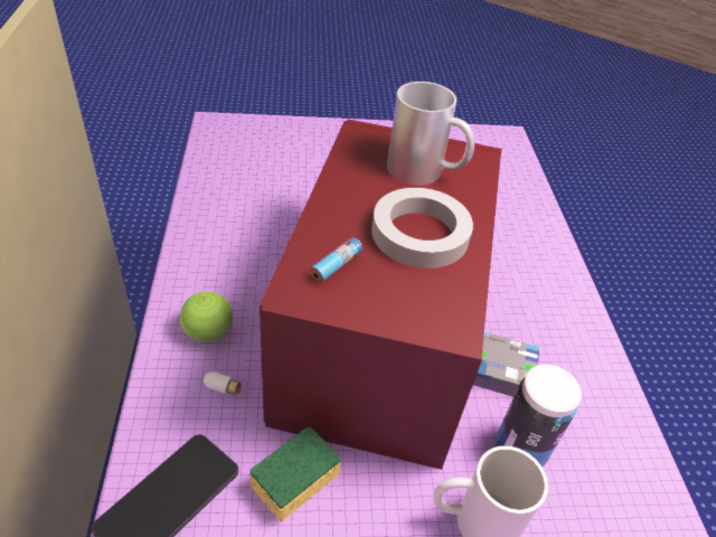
Which sits closer to the camera, the battery at (x=336, y=260) or point (x=549, y=472), in this frame?

battery at (x=336, y=260)

How far do you reckon the mug at (x=505, y=486) is from the battery at (x=336, y=260), in inches?

12.6

what depth is point (x=458, y=509) at
In inches, please.

26.9

How far away does point (x=407, y=216) sit from the point where this was shot, in inches?

29.2

